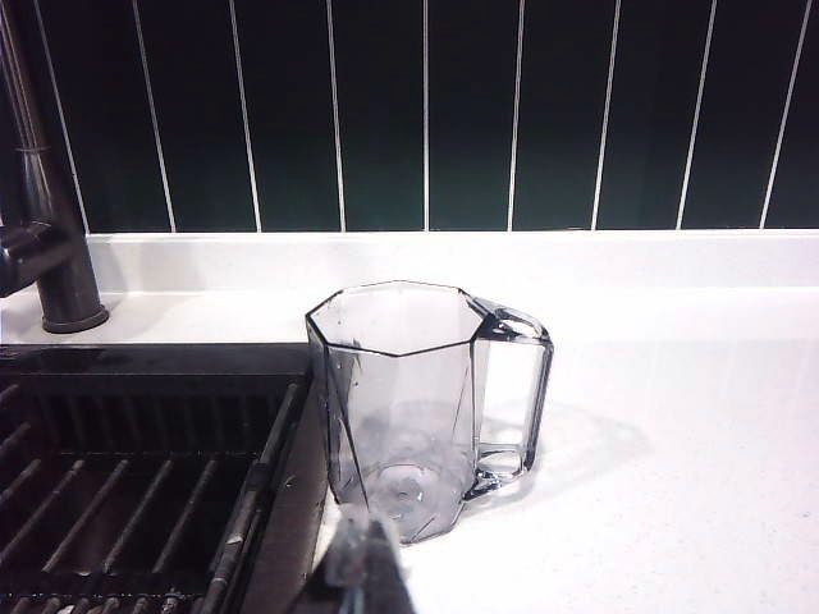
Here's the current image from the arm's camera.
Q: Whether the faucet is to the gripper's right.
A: no
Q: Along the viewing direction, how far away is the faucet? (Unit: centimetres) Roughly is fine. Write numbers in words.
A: forty-three centimetres
